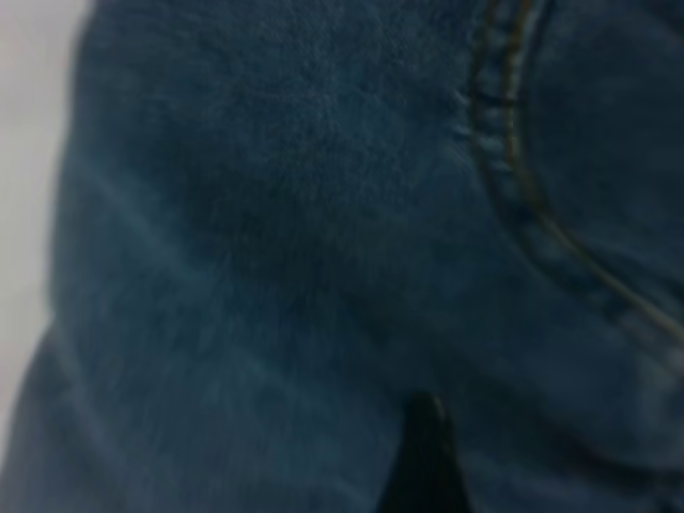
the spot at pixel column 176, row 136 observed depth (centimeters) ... 19
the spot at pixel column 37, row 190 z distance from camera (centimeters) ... 19
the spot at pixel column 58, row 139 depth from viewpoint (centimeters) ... 19
